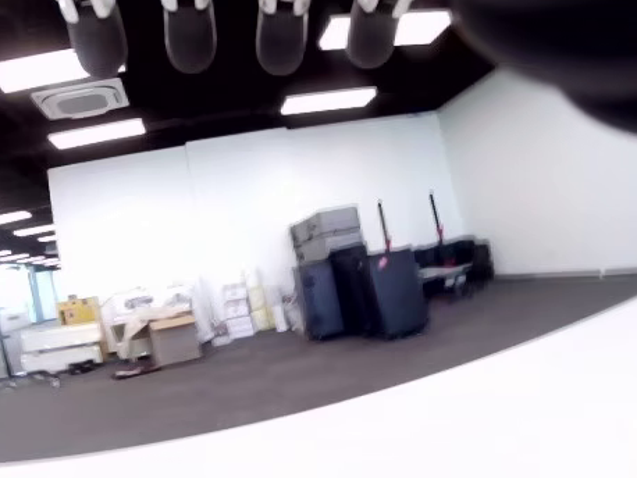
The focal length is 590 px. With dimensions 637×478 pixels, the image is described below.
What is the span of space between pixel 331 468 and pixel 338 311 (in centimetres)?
414.0

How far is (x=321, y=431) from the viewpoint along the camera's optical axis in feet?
1.769

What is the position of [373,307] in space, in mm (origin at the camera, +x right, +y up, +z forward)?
(388, -482, 4081)

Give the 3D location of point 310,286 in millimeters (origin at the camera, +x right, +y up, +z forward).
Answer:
(-57, -371, 4532)

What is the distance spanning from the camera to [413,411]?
21.09 inches

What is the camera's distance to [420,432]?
47.6cm

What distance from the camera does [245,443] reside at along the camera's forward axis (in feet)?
1.785

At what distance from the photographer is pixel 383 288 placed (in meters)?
4.008

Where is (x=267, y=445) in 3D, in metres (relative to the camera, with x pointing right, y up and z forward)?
(-0.045, -0.196, 0.527)

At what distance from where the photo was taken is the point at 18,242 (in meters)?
5.323

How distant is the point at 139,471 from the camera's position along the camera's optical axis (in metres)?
0.496

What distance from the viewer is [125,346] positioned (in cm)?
479.7

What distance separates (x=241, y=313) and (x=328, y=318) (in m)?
0.993

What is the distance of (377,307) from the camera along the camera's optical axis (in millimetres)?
4026
